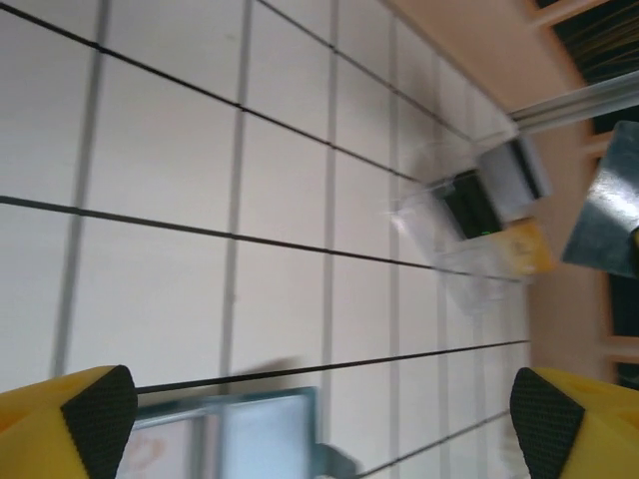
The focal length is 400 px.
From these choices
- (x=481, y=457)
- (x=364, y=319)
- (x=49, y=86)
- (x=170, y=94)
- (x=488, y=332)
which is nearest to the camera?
(x=49, y=86)

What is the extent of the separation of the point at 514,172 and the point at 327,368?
0.978 ft

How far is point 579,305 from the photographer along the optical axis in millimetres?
681

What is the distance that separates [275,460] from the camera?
0.890 ft

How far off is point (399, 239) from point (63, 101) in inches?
12.78

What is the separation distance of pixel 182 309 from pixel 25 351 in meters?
0.08

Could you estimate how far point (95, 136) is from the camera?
0.23m

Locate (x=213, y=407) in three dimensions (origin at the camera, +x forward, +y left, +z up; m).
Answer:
(0.248, 0.066, -0.105)

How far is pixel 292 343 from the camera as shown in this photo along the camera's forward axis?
1.028 ft

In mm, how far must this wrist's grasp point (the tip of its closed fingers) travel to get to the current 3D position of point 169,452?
178

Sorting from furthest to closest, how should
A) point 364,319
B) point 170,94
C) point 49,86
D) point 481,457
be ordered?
point 481,457 > point 364,319 > point 170,94 > point 49,86

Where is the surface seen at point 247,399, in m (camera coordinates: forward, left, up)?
(0.263, 0.047, -0.105)

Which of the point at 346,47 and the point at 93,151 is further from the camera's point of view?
the point at 346,47

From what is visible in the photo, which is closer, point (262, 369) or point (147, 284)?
point (147, 284)

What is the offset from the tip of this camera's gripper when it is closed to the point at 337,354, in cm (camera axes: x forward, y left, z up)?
(25.5, -1.7, -6.6)

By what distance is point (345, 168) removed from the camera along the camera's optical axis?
380mm

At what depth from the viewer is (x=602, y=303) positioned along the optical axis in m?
0.66

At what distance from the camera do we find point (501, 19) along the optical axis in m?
0.53

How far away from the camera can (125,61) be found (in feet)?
0.80

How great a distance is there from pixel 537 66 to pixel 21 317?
73.6 cm

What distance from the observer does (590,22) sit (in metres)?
0.53

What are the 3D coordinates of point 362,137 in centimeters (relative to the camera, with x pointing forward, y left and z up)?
(40.4, -4.6, 10.7)

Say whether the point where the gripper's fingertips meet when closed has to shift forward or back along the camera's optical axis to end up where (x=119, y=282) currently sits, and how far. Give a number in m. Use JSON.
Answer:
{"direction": "forward", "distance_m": 0.134}

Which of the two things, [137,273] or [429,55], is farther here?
[429,55]

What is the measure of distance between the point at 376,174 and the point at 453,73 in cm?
27.0

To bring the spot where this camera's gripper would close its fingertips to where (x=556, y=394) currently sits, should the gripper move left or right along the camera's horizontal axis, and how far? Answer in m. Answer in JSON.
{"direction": "right", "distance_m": 0.046}

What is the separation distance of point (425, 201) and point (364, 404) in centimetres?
23.3
